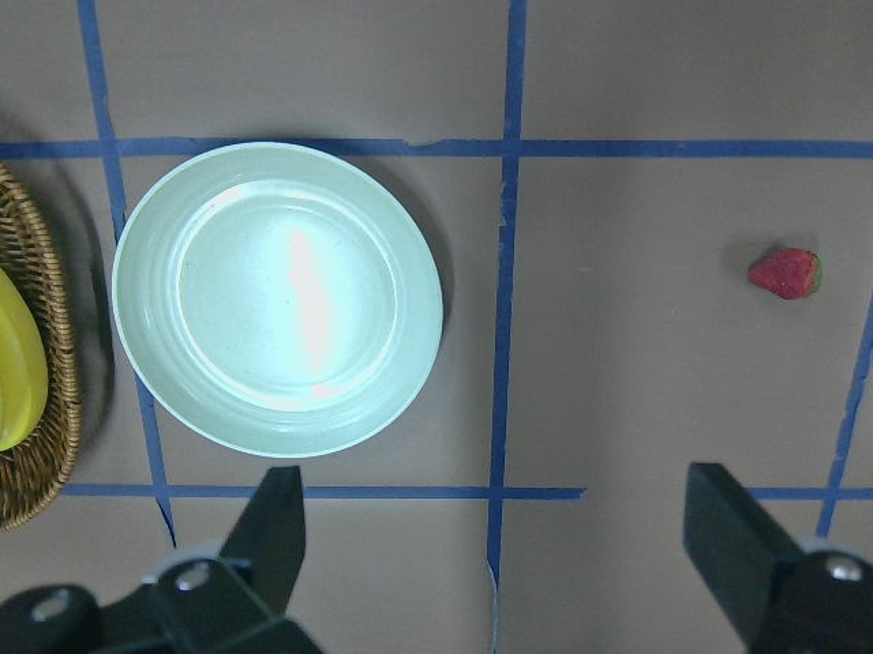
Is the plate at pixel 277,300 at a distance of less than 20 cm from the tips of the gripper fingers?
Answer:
No.
